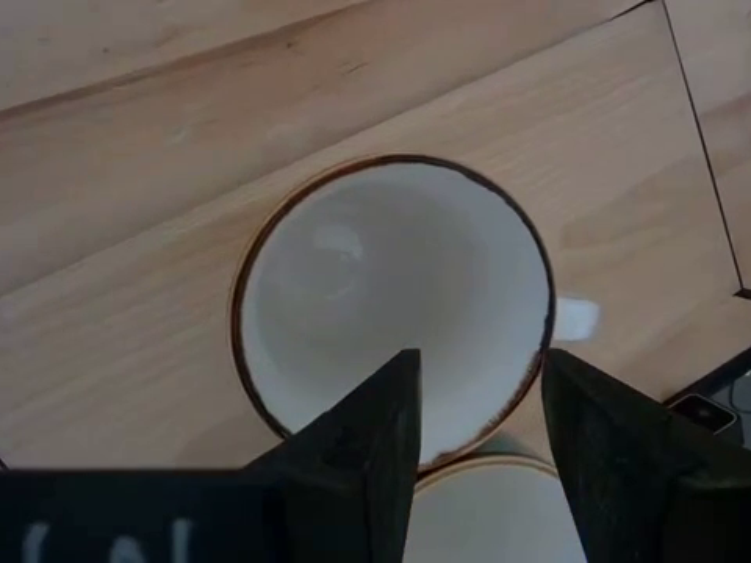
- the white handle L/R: right
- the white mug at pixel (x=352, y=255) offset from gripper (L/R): 6 cm to the left
